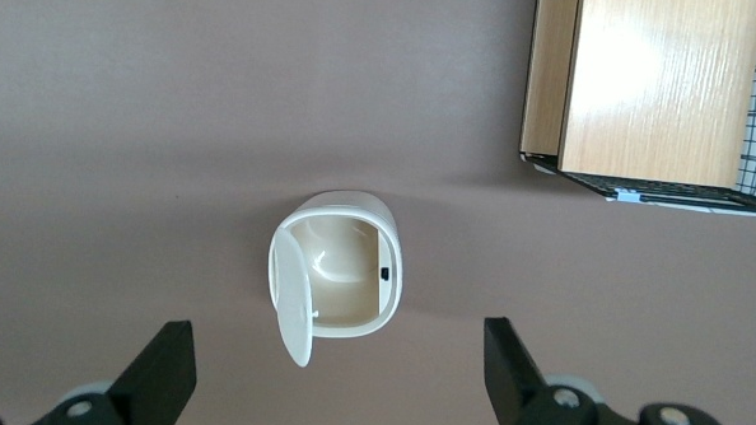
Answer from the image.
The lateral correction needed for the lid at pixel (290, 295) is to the left.
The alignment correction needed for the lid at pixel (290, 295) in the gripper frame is 7.1 cm left and 12.8 cm down.
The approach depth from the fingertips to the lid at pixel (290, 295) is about 29.6 cm.
